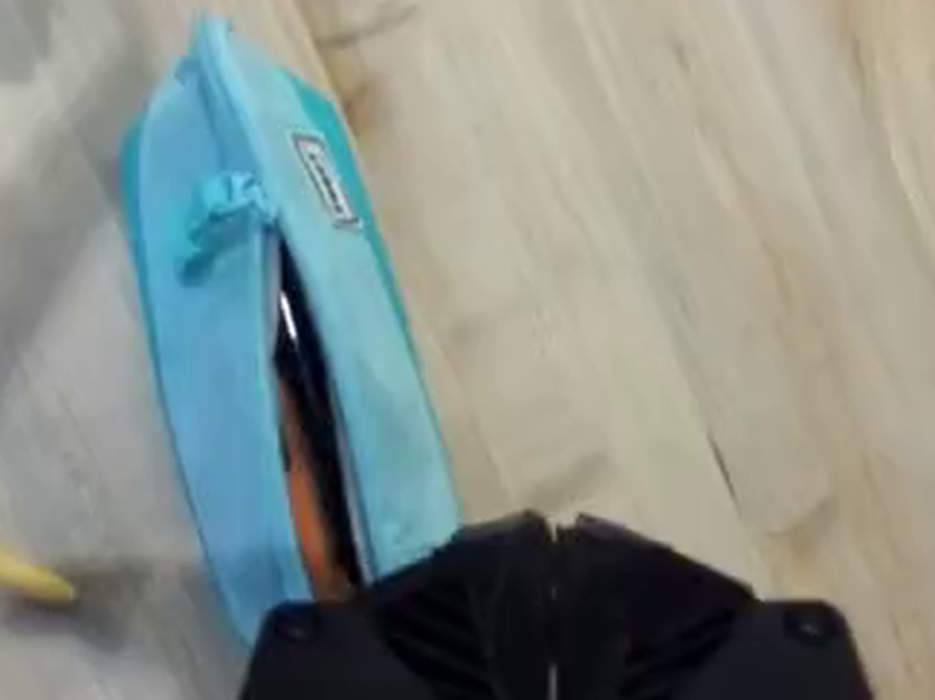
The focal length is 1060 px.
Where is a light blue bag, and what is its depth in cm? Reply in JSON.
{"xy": [238, 169], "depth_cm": 30.4}
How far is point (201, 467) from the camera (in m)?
0.33
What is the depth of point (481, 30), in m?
0.42
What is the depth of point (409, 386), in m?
0.34
